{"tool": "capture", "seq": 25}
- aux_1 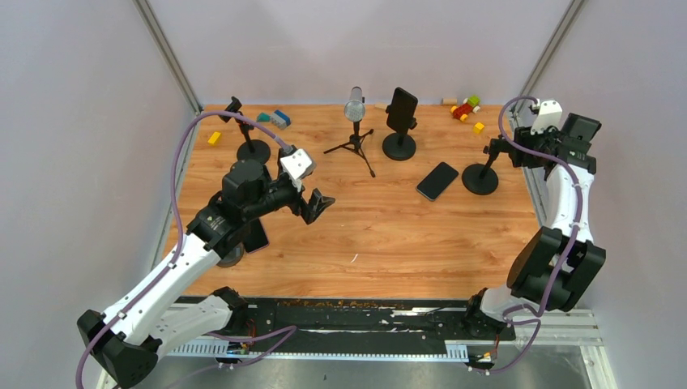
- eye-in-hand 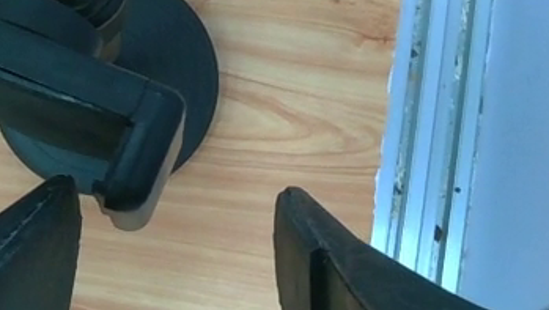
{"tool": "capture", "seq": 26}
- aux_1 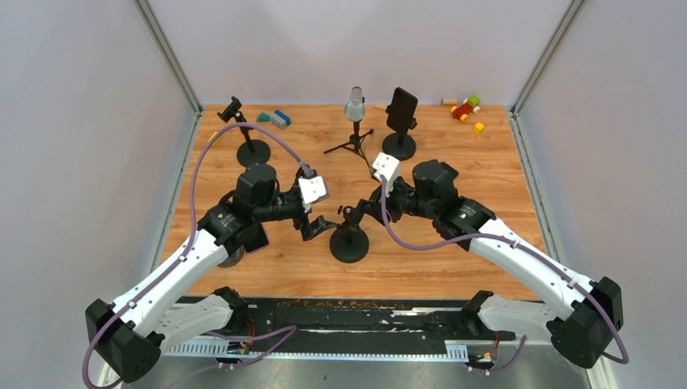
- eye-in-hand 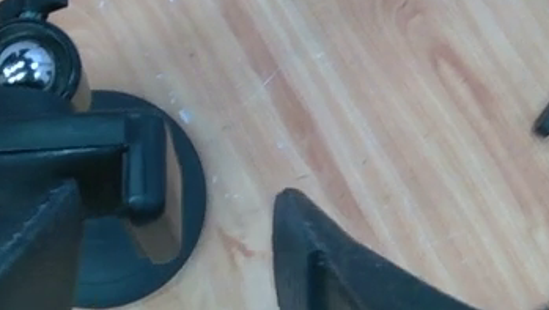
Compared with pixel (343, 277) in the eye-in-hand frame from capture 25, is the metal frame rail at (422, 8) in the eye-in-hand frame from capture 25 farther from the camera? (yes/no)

yes

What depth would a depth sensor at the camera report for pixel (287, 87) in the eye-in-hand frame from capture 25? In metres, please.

approx. 0.353 m

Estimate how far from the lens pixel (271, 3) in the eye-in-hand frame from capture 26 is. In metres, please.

approx. 0.387 m

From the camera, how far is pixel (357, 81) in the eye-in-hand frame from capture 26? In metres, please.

approx. 0.385 m

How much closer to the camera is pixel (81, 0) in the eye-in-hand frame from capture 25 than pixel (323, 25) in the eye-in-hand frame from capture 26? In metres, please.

0.253 m

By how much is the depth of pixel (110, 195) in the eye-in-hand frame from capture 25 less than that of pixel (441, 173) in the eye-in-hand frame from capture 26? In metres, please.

0.259 m

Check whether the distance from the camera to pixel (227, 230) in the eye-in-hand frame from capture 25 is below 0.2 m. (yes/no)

no

